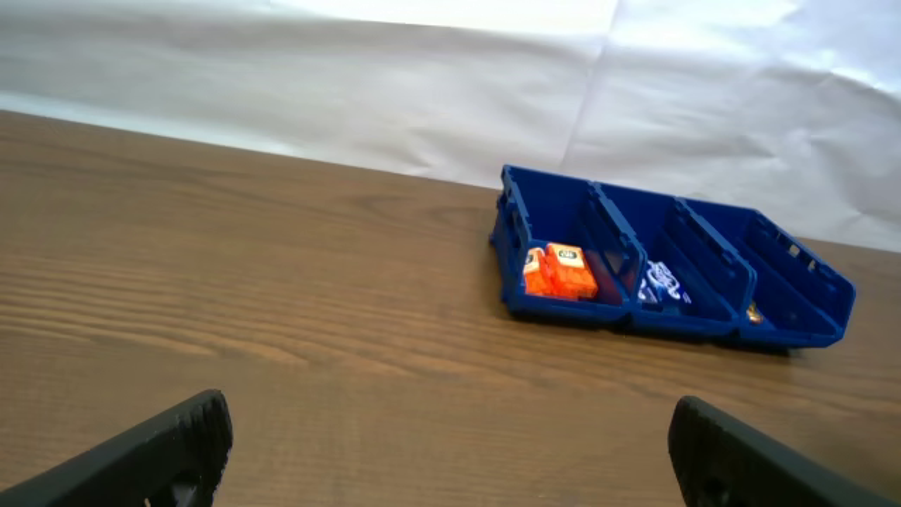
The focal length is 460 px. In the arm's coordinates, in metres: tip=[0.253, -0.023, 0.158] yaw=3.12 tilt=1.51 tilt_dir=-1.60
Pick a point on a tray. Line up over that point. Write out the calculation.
Tray: at (662, 268)
Where the gripper would land: below the image
Gap right in the image ~ 0.225 m
Gap up in the image ~ 0.330 m
Image right, in the arm's axes = (cos(yaw), sin(yaw)) = (cos(3.12), sin(3.12)) = (-1.000, 0.022)
Image up, in the arm's axes = (-sin(yaw), cos(yaw)) = (-0.022, -1.000)
Move = gap right * image right + gap up * image up = 0.225 * (-1.000, 0.022) + 0.330 * (-0.022, -1.000) = (-0.232, -0.325) m
Goal = tip + move = (0.253, -0.023) + (-0.232, -0.325) = (0.021, -0.348) m
Distance to move = sqrt((-0.232)**2 + (-0.325)**2) = 0.399 m
Lined up before moving (within 0.02 m)? 0.399 >= 0.02, so no
